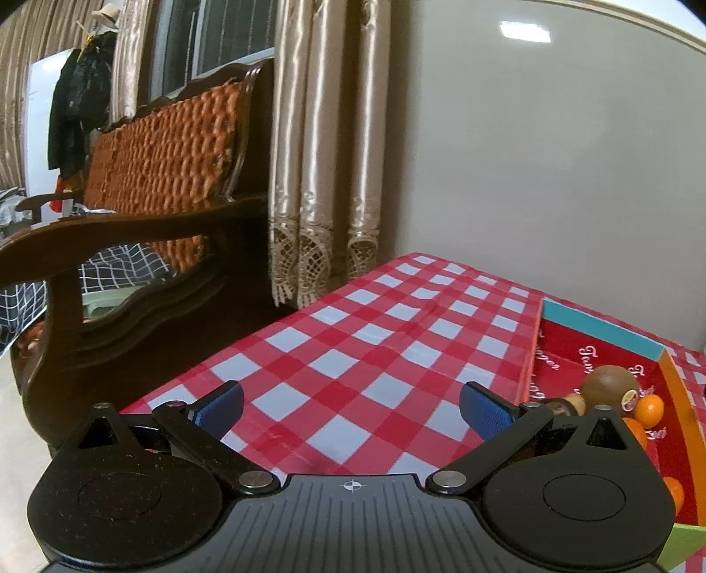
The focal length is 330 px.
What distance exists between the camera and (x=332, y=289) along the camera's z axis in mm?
644

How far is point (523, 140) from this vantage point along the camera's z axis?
1.480 ft

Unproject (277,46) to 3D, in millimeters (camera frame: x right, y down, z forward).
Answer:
(-150, -522, 502)

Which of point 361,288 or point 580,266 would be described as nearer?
point 361,288

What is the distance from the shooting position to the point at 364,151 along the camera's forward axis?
539 millimetres

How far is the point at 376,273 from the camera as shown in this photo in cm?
47.7

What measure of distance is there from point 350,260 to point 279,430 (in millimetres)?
452

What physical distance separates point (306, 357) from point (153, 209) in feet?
2.593

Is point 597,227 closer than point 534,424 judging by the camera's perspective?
No

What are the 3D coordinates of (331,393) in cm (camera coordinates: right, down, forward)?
(-1.6, 6.9, 24.9)

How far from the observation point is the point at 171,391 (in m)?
0.228

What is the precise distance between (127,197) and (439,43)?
1.076 m

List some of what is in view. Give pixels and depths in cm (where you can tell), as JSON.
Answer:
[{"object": "box", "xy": [569, 352], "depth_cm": 29.8}, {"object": "stickered kiwi", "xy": [608, 386], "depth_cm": 19.7}, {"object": "dark wooden bench", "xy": [146, 246]}]

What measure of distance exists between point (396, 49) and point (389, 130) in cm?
18.1

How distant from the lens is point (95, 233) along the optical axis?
368 millimetres

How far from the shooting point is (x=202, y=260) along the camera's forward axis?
654 millimetres

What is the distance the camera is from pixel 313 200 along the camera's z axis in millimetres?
545

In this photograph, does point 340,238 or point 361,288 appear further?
point 340,238
